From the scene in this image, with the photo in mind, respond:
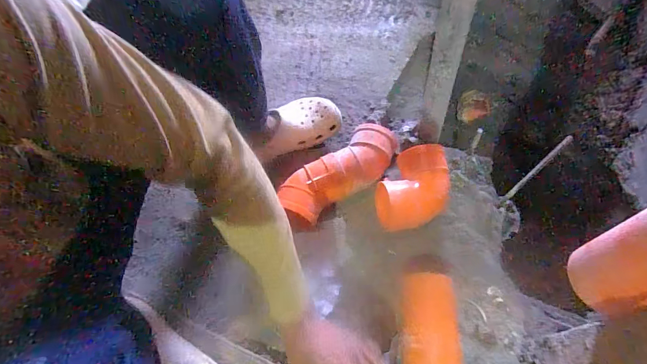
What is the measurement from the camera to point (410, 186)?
0.618 m

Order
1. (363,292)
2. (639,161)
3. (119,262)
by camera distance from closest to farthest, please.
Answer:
1. (119,262)
2. (363,292)
3. (639,161)

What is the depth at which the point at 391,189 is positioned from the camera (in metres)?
0.628

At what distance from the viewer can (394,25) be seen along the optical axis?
971mm

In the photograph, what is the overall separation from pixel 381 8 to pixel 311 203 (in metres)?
0.690

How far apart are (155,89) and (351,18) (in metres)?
0.853

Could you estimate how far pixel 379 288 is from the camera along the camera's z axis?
1.981ft

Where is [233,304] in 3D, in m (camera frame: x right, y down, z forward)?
(-0.151, 0.206, 0.606)

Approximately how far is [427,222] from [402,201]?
0.059 m

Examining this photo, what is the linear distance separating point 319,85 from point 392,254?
1.481 ft

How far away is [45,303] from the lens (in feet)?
1.017

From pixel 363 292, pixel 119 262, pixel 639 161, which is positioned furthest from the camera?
pixel 639 161

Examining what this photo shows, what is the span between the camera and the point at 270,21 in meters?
1.029

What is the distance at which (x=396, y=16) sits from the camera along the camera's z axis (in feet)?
3.252

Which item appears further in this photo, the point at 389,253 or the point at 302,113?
the point at 302,113

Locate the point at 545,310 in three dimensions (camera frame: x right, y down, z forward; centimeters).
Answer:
(36.1, 20.9, 56.4)

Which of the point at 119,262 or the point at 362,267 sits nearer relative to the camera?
the point at 119,262

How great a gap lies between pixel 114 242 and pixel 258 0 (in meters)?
0.959

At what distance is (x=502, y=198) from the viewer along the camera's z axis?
0.751m

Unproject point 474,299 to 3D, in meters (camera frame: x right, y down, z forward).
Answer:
(0.258, 0.200, 0.595)

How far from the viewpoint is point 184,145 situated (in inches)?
11.97

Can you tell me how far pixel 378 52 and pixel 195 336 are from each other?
755 mm
